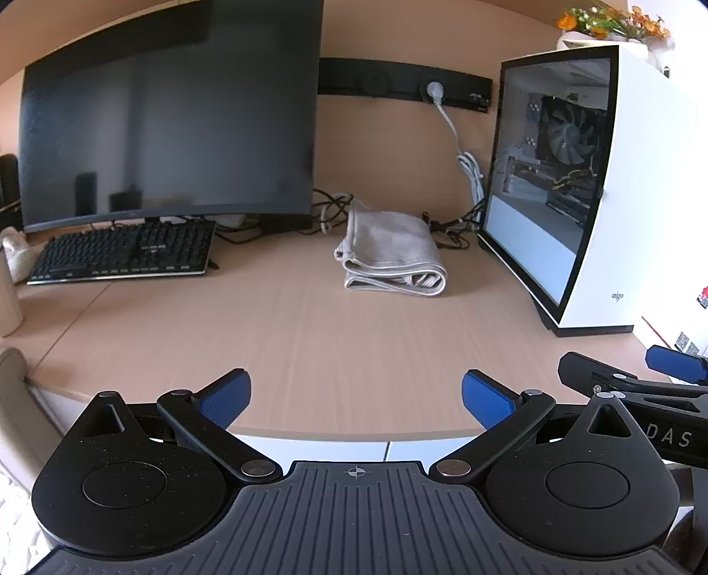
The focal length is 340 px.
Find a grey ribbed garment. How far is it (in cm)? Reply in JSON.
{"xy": [392, 252], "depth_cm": 51.6}
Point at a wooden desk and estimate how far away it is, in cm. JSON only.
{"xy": [310, 345], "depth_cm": 39.4}
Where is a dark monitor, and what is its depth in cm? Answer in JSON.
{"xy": [168, 133], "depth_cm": 45.9}
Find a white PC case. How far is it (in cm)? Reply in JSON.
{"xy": [589, 186], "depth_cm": 32.9}
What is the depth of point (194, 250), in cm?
52.5
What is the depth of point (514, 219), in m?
0.548
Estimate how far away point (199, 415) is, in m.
0.081
